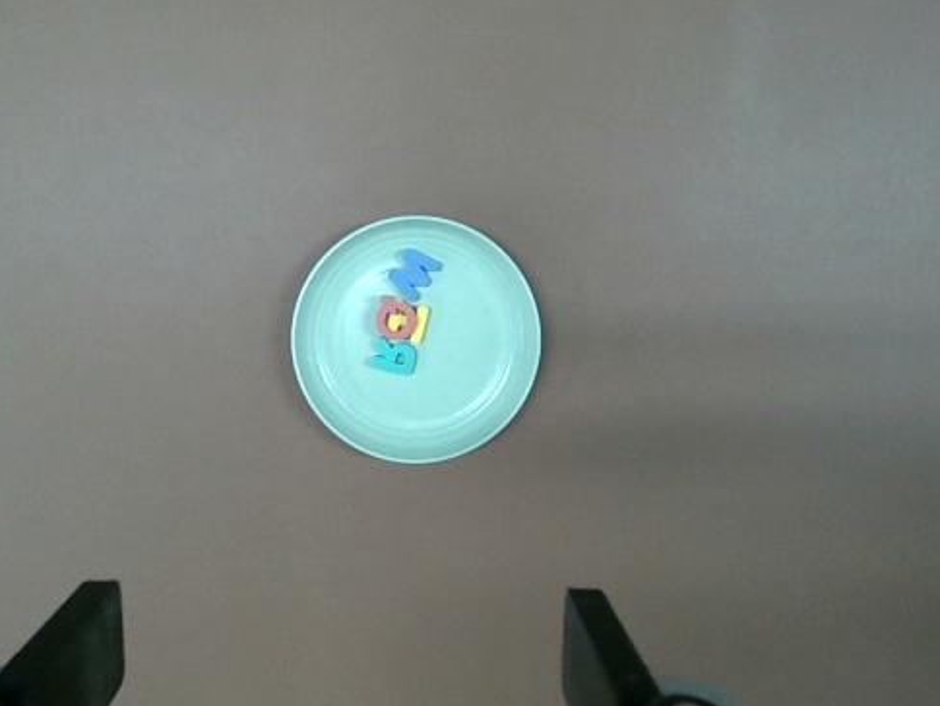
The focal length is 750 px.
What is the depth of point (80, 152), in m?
0.612
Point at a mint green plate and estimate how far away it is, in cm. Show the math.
Position in the image: (427, 412)
Opposite edges: (329, 252), (503, 426)
Apparent size = sqrt((503 - 329)^2 + (426 - 252)^2) = 246 px
Actual size: about 19.8 cm
Distance from the camera = focal length * actual size / apparent size = 750 * 19.8 / 246 = 60.4 cm
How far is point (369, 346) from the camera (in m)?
0.621
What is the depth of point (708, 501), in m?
0.639
